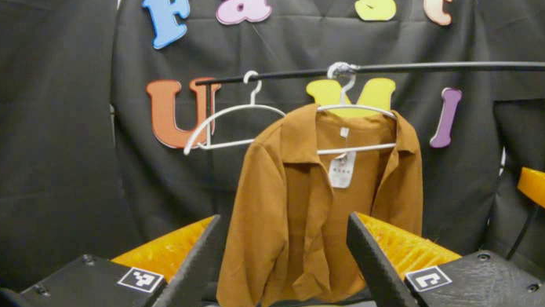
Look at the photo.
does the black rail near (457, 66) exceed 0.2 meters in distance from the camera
Yep.
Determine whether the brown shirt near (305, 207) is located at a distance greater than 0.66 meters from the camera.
Nope.
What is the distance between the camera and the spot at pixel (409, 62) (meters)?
0.754
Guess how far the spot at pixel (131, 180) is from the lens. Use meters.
0.948
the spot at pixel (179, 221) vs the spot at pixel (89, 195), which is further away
spot at pixel (179, 221)
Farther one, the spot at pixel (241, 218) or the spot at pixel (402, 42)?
spot at pixel (402, 42)
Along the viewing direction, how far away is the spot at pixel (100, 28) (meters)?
0.762
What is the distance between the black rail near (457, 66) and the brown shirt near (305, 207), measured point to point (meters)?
0.376
